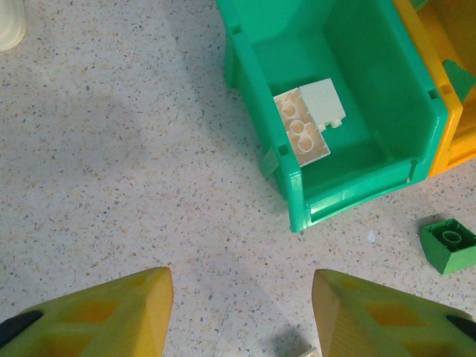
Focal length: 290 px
| the green lego @ (448, 243) separation from fingertips | 22.6 cm. |
